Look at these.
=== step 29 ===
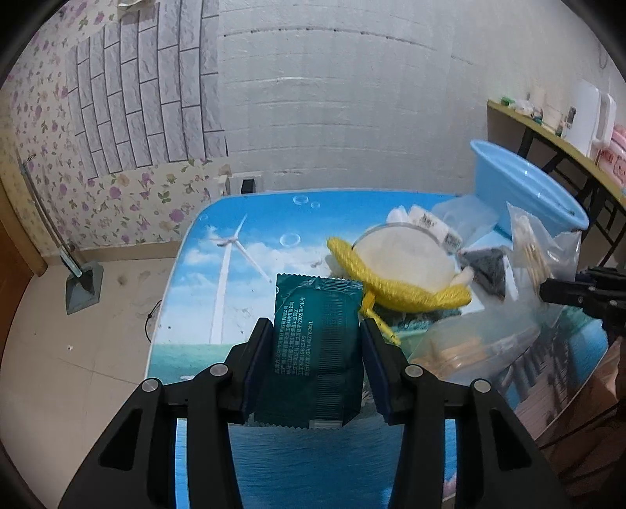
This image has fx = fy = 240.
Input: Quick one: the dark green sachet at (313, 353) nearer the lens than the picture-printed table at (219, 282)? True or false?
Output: True.
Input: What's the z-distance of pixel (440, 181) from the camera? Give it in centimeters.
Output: ~79.8 cm.
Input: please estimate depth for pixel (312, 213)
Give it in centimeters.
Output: ~28.4 cm.
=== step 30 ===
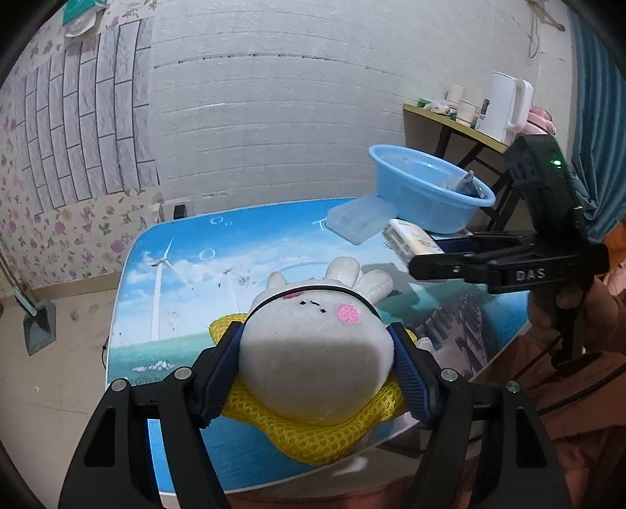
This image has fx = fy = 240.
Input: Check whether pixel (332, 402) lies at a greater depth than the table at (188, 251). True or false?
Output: False.
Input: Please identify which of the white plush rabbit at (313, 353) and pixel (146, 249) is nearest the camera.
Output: The white plush rabbit at (313, 353).
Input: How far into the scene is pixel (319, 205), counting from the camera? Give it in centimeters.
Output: ~39.9 cm.
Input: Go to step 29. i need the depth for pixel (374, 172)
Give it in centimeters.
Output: ~76.9 cm.
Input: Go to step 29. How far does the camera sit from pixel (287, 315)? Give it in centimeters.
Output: ~12.2 cm.
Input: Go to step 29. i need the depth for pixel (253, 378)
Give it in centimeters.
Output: ~8.0 cm.
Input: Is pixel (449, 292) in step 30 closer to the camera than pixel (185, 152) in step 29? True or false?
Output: True.
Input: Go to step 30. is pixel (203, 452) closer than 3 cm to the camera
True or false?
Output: False.
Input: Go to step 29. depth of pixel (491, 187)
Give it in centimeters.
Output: ~26.2 cm.
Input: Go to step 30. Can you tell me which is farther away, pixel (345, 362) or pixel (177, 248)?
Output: Pixel (177, 248).
